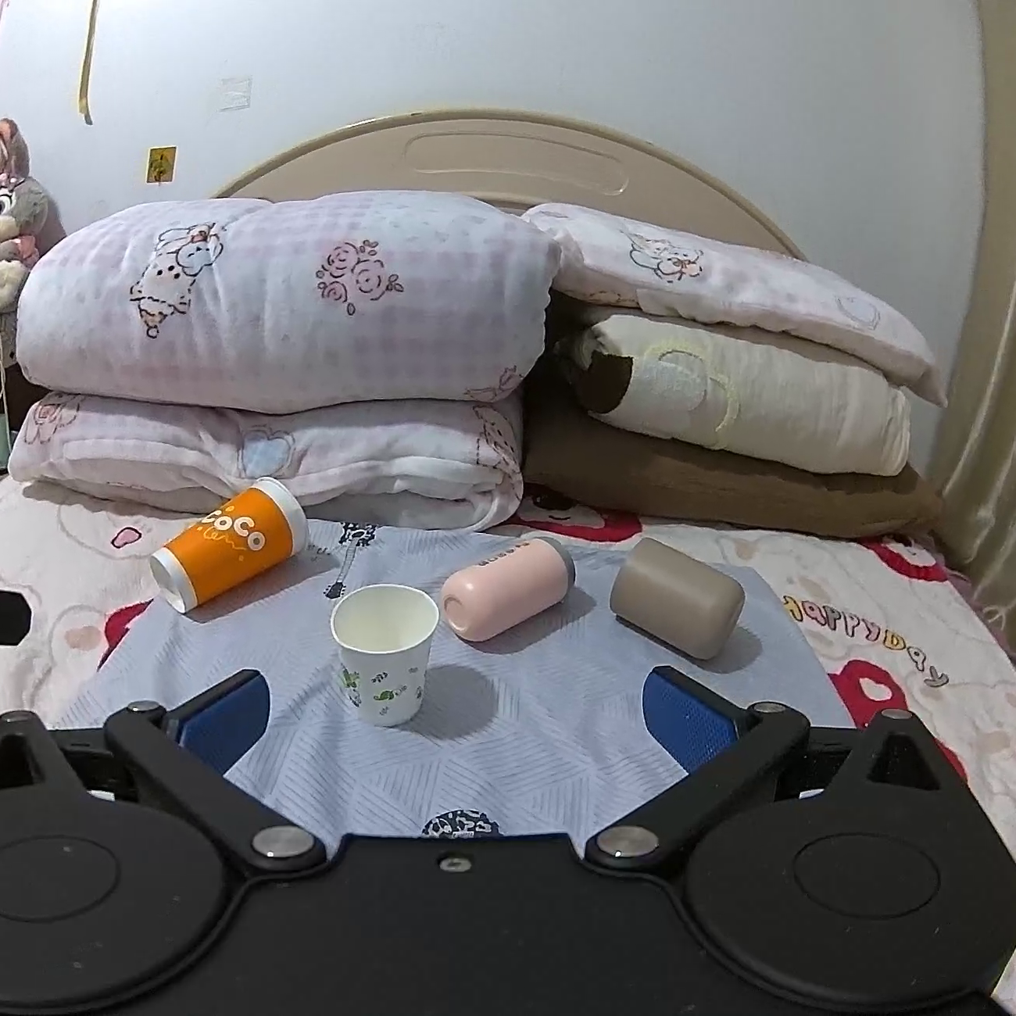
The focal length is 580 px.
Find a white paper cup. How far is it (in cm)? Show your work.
Position in the image: (381, 626)
Opposite edges: (364, 719), (391, 584)
Apparent size = sqrt((391 - 364)^2 + (719 - 584)^2) = 138 px
Real size: about 9.3 cm
Distance from the camera = focal length * real size / apparent size = 580 * 9.3 / 138 = 39.1 cm
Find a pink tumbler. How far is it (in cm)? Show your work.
Position in the image: (502, 591)
Opposite edges: (492, 557), (523, 619)
Apparent size = sqrt((523 - 492)^2 + (619 - 557)^2) = 69 px
Real size: about 5.5 cm
Distance from the camera = focal length * real size / apparent size = 580 * 5.5 / 69 = 46.2 cm
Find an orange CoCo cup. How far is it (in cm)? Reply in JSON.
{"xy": [259, 527], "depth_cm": 47.9}
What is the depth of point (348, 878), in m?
0.052
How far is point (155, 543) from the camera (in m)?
0.558
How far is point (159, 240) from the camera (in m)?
0.510
